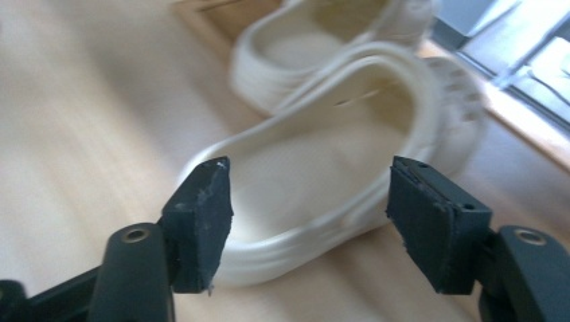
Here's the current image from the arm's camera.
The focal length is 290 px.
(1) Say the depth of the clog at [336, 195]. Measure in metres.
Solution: 0.221 m
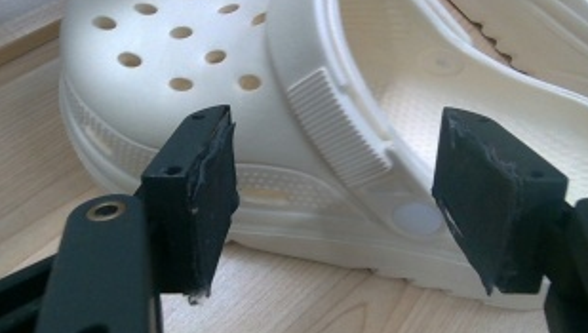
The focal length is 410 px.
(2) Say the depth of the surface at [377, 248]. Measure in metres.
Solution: 0.161 m
